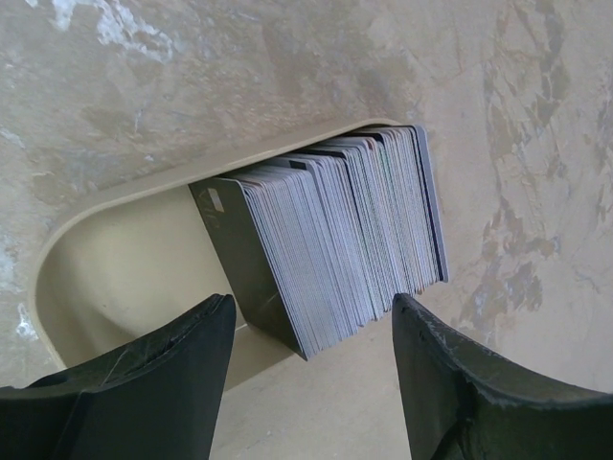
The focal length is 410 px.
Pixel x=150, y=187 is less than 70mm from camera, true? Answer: No.
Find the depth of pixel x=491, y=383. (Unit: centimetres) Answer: 6.8cm.
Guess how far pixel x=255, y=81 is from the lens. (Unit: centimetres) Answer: 20.8cm.
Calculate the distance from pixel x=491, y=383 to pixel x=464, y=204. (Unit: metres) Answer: 0.247m.
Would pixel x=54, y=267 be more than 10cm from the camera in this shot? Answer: Yes.
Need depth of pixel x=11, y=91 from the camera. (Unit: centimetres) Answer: 16.7cm.
